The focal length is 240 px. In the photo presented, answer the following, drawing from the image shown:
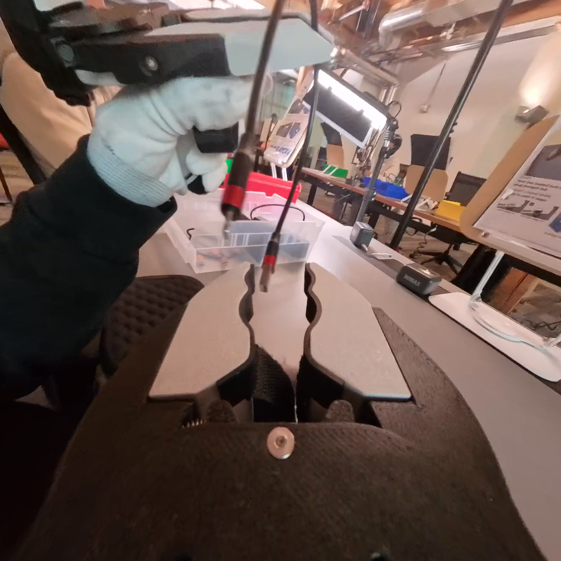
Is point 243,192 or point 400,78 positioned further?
point 400,78

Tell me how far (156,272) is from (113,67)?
0.317 meters

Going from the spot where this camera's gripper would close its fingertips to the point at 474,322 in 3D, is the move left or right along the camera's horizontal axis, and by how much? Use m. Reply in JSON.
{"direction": "right", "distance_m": 0.391}

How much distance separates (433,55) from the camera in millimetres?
4193

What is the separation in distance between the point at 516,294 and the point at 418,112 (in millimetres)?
4310

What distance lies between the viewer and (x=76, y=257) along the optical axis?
0.617ft

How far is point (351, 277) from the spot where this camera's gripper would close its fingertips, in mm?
431

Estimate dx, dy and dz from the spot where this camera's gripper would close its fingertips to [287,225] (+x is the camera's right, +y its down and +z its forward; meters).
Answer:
(0.014, -0.098, 0.308)

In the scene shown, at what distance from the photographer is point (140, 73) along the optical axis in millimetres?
115

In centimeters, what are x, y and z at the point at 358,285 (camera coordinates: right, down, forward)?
(17.0, 1.2, 51.3)

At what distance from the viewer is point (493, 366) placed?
374 mm

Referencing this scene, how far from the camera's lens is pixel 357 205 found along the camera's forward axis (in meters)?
2.689

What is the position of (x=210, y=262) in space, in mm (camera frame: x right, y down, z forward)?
(-122, -32, 410)

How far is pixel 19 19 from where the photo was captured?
12.4cm

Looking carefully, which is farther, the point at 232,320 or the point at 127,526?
the point at 232,320

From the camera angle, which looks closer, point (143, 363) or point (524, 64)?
point (143, 363)

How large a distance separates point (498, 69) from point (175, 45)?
5.747 metres

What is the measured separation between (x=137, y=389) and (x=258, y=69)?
0.145 metres

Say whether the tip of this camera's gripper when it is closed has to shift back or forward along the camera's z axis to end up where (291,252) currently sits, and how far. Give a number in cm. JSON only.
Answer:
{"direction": "forward", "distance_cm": 37.0}

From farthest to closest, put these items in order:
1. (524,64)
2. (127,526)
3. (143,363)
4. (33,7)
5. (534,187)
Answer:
(524,64) > (534,187) > (33,7) > (143,363) > (127,526)

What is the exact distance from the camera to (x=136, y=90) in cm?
13.3

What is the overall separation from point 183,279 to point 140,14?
0.943ft

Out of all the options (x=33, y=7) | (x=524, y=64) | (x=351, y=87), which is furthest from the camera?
(x=524, y=64)

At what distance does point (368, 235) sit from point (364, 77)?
6.092 metres

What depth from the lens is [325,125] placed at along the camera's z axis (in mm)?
2589

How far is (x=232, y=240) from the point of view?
40.3cm

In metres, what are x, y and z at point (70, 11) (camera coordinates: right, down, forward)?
(-0.120, -0.153, 0.134)
